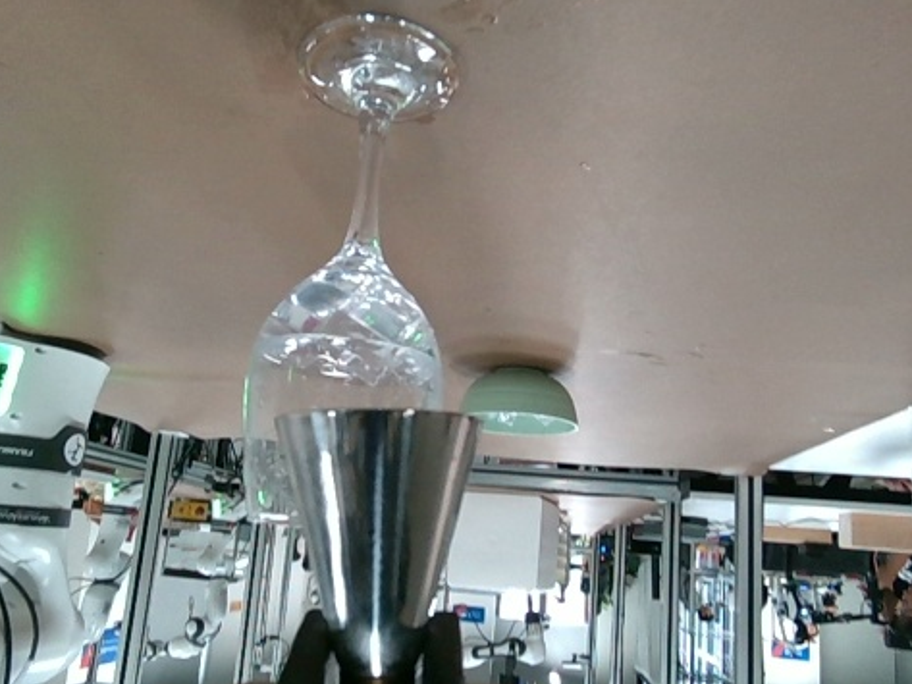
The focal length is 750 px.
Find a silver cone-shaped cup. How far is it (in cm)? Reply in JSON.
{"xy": [378, 474], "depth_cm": 13.2}
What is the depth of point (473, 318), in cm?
65.2
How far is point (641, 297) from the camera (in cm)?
56.3
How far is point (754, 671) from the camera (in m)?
1.34
